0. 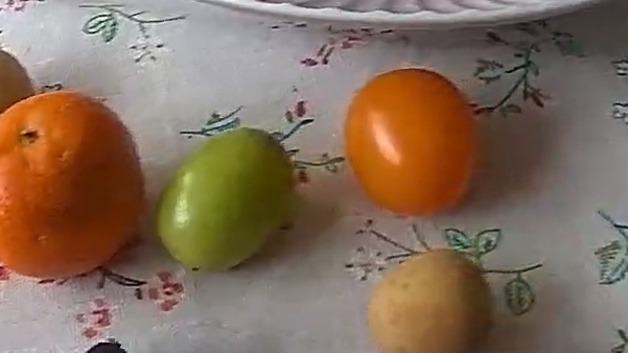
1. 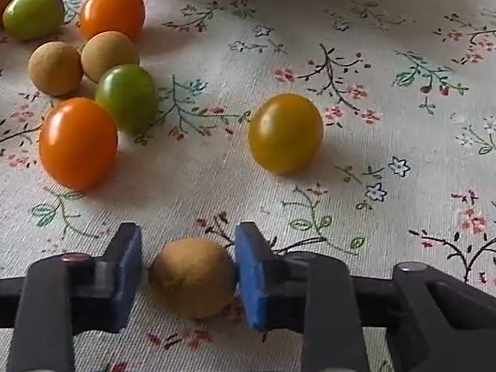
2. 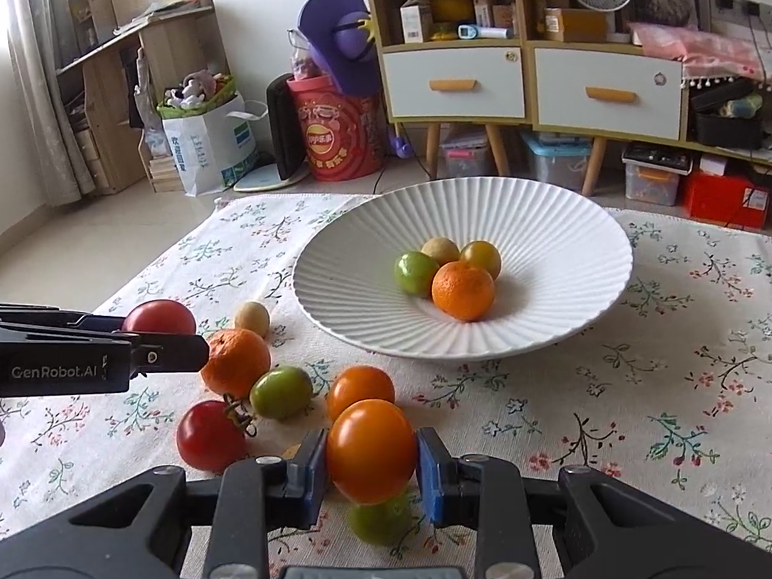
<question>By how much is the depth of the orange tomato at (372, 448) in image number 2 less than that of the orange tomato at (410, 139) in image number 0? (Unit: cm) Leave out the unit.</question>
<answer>4.5</answer>
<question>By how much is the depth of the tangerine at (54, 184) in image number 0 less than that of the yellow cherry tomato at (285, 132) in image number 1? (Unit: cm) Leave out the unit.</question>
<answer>3.1</answer>
